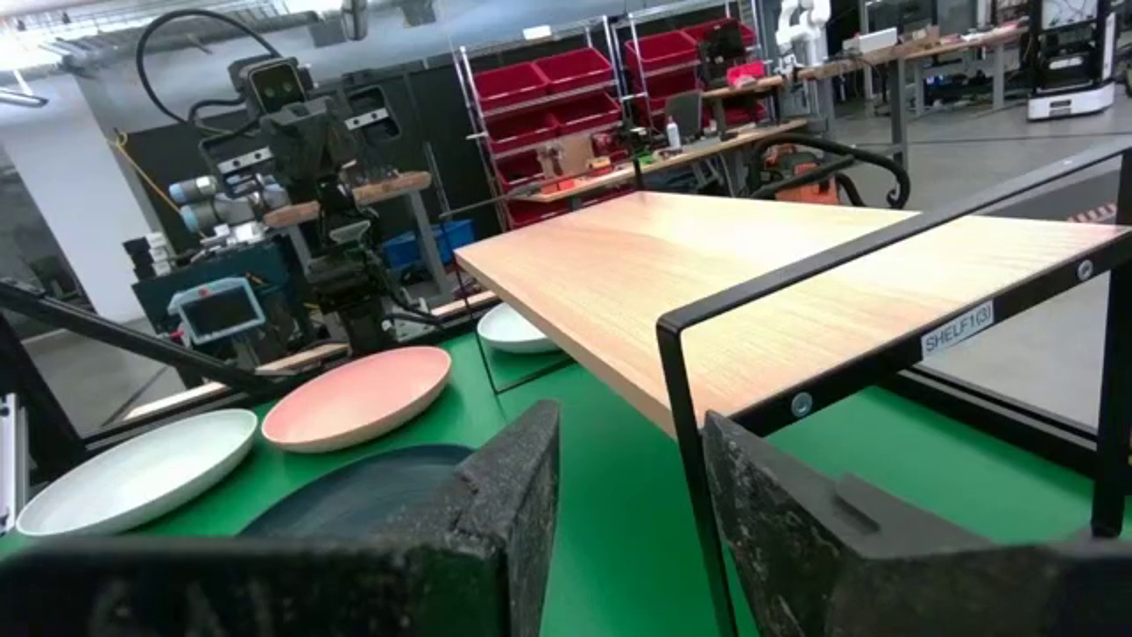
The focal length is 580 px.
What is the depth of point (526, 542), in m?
0.074
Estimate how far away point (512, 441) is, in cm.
8.7
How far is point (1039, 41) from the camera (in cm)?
333.8
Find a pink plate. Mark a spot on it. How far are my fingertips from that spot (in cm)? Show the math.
Where the fingertips would meet: pixel (624, 419), depth ≈ 10.9 cm
Pink plate: pixel (363, 399), depth ≈ 58.9 cm
Ahead = object depth − fingertip depth = 58.9 − 10.9 = 48.0 cm
Right of the fingertips ≈ -22.1 cm
Down from the fingertips ≈ 6.1 cm
Total distance = √(ahead² + right² + down²) = √(48.0² + (-22.1)² + 6.1²) = 53.2 cm
